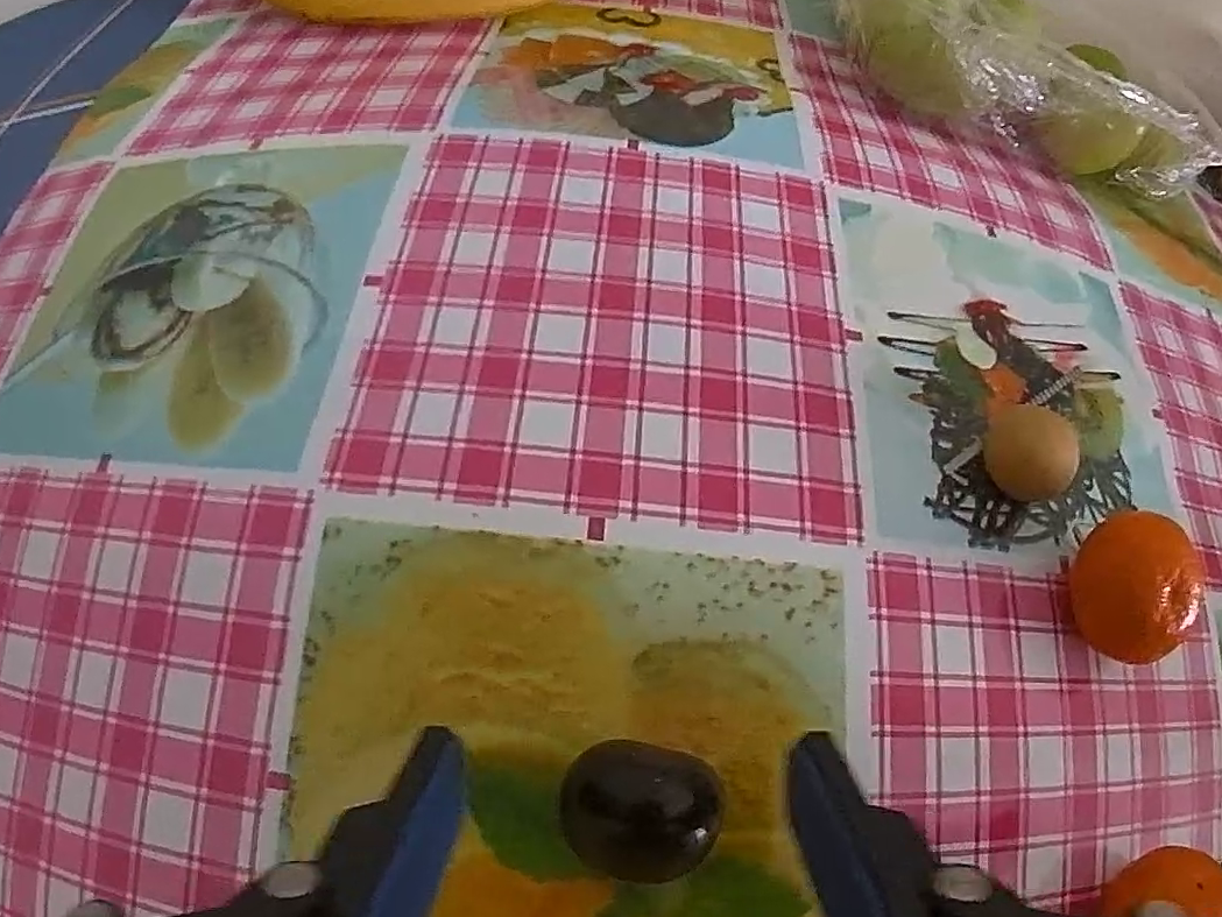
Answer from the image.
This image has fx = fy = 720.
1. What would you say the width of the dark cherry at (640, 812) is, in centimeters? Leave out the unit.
2.8
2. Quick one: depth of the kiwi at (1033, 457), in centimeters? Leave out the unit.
15.3
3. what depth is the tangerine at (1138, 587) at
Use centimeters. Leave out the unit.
13.1
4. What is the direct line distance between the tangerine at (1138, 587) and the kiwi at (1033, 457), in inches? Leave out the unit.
1.6
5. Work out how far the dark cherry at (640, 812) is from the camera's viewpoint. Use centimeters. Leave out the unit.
11.0
